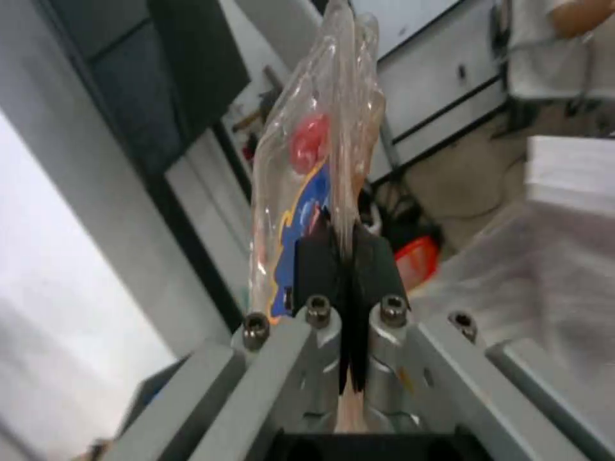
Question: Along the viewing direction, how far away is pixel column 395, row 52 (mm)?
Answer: 2778 mm

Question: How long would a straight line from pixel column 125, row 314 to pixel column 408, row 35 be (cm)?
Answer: 260.7 cm

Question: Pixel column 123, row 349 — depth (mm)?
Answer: 759 mm

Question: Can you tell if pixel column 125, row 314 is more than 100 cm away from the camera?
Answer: no

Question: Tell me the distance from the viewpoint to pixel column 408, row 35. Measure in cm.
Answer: 256.6 cm

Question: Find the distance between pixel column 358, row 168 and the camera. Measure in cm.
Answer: 13.8 cm

